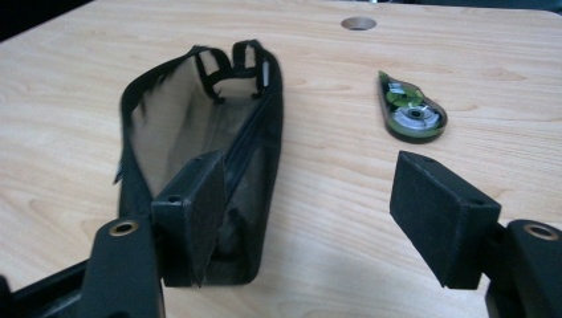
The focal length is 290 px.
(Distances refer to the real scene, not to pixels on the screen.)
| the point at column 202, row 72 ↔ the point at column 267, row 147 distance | 15 cm |
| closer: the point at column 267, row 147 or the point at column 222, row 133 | the point at column 267, row 147 |
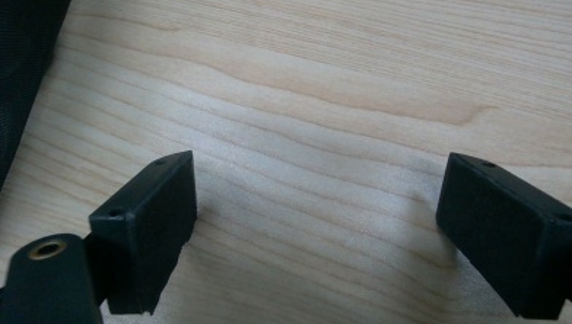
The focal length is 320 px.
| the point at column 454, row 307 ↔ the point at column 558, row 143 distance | 7 cm |
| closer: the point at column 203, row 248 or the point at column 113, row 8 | the point at column 203, row 248 |
